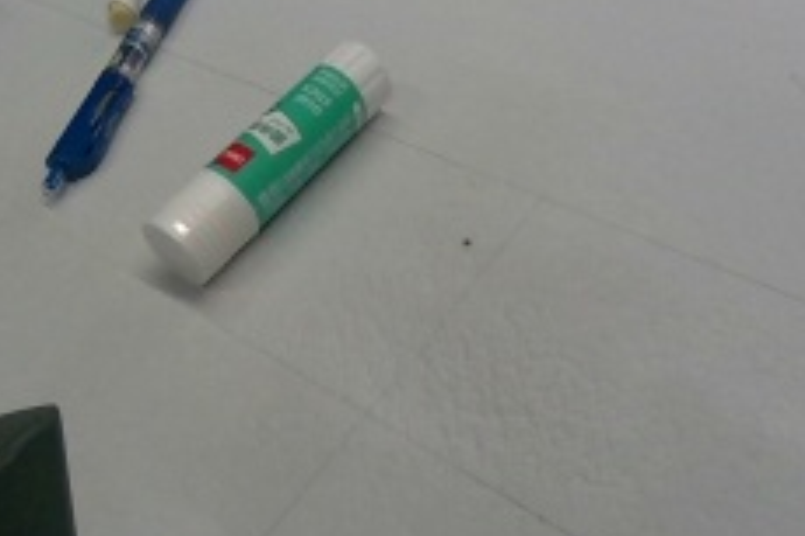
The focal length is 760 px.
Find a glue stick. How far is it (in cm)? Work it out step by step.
Position in the image: (267, 162)
Edges: (242, 133), (299, 190)
Size in pixels = √((299 − 242)² + (190 − 133)²) = 81 px
Real size ≈ 2.4 cm
Distance = focal length × real size / size in pixels = 760 × 2.4 / 81 = 22.5 cm
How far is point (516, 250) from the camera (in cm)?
23.1
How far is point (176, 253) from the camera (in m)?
0.229
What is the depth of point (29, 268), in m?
0.258
